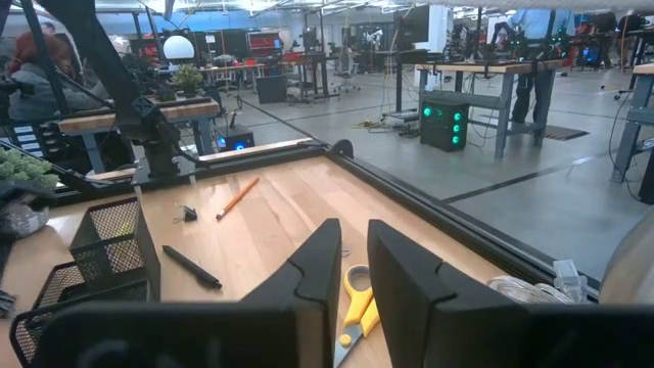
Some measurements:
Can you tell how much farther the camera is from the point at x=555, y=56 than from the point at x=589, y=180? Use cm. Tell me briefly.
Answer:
Something like 65 cm.
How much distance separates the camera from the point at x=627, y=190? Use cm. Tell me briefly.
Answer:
The point at x=627, y=190 sits about 239 cm away.
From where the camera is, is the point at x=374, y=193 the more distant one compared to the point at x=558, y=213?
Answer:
Nope
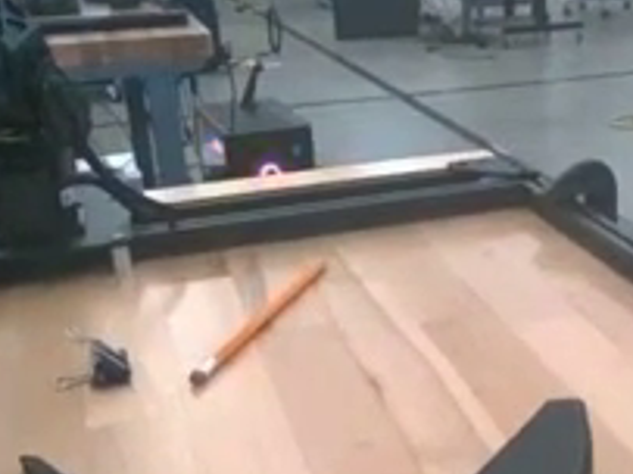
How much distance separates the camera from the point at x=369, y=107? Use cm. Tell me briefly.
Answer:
The point at x=369, y=107 sits about 417 cm away.
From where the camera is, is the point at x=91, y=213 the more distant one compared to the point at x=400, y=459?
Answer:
Yep
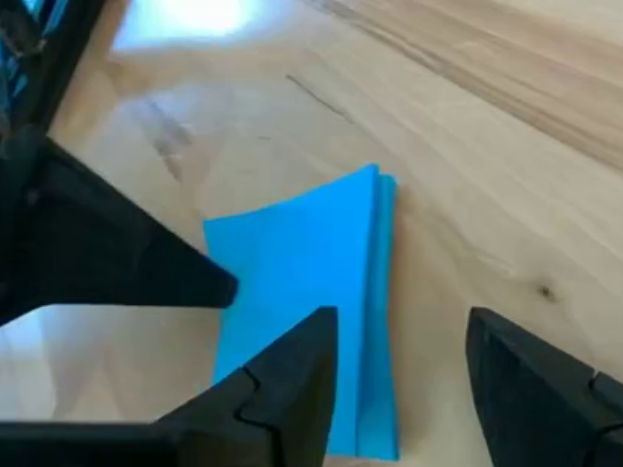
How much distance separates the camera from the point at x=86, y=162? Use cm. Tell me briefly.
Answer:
The point at x=86, y=162 sits about 30 cm away.
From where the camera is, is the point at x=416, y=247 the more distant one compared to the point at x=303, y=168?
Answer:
Nope
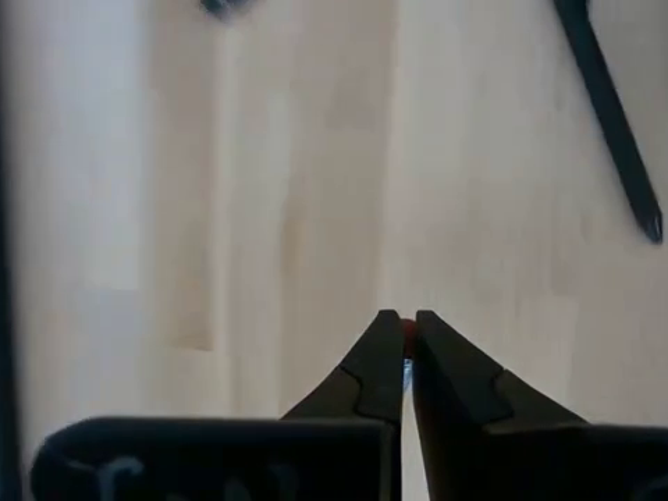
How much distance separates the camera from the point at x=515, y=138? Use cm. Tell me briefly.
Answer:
The point at x=515, y=138 sits about 20 cm away.
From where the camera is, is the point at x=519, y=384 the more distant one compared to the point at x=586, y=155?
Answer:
Nope
